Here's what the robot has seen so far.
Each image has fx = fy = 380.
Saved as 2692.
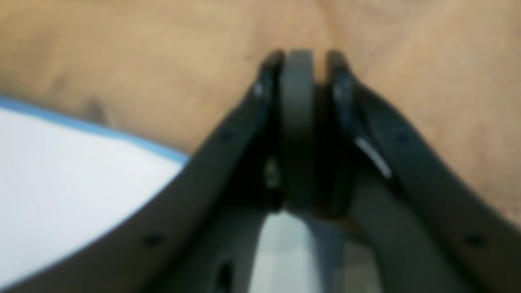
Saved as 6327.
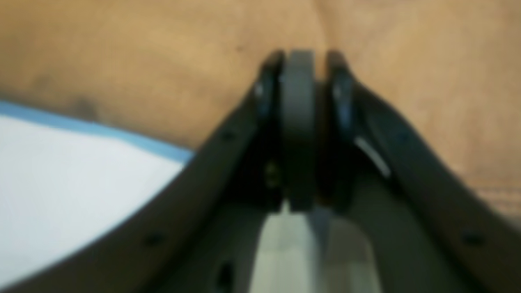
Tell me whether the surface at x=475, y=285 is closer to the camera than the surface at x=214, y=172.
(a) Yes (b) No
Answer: (a) Yes
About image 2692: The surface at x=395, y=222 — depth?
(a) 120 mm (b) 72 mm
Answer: (b) 72 mm
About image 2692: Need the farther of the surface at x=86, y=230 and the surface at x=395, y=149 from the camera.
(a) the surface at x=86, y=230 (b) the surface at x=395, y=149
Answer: (a) the surface at x=86, y=230
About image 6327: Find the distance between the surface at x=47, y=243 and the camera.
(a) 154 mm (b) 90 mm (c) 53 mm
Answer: (a) 154 mm
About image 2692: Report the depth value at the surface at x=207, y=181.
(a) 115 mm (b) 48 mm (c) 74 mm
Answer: (c) 74 mm
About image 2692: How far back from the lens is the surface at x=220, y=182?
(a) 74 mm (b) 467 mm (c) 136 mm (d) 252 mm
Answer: (a) 74 mm
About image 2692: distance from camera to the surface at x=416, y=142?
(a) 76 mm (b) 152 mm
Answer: (a) 76 mm
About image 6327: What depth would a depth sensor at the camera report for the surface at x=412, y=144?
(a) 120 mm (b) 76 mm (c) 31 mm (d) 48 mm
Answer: (b) 76 mm
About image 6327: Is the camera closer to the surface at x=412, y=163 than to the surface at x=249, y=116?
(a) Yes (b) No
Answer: (a) Yes
